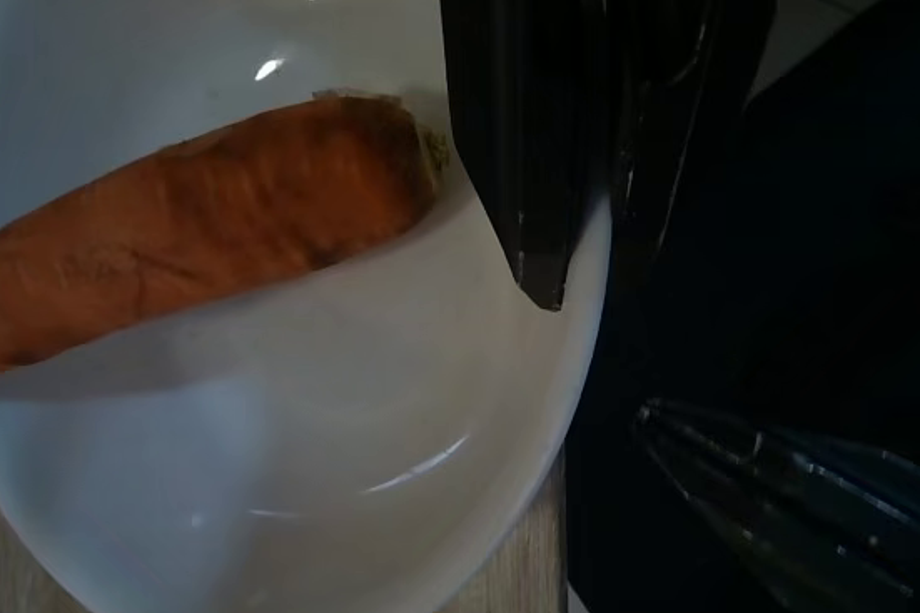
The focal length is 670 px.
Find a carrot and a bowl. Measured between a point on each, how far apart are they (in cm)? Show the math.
Carrot: pixel (179, 221), depth: about 11.9 cm
Bowl: pixel (311, 520), depth: about 14.2 cm
Difference in the image plane: about 6.1 cm
Depth difference = 14.2 - 11.9 = 2.3 cm
Distance = sqrt(difference in the image plane^2 + depth difference^2) = sqrt(6.1^2 + 2.3^2) = 6.5 cm
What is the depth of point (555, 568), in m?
0.165
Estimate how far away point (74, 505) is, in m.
0.140
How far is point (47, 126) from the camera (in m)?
0.141
